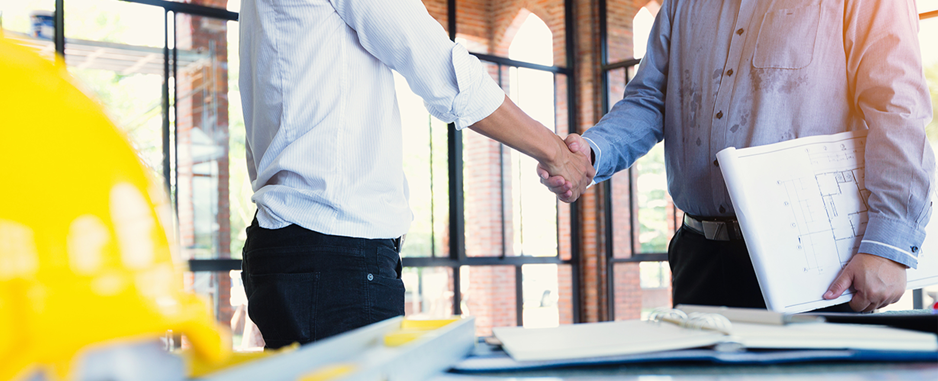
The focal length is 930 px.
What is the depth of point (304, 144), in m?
1.595
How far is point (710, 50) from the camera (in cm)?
183.9
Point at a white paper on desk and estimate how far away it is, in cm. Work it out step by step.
Position in the image: (599, 339)
Edge pixels: (502, 343), (723, 335)
Span in the image = sqrt((723 - 502)**2 + (343 - 335)**2) = 221 px
True span ~ 23.7 cm
Distance from the camera = focal length * true span / span in the image = 930 * 23.7 / 221 = 99.7 cm
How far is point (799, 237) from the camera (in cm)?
150.2
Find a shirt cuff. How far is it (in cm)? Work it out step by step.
Position in the image: (472, 90)
Edge pixels: (461, 45), (475, 123)
Span in the image = sqrt((475 - 461)**2 + (123 - 45)**2) = 79 px
True span ~ 14.9 cm
Distance from the camera = focal length * true span / span in the image = 930 * 14.9 / 79 = 175.4 cm
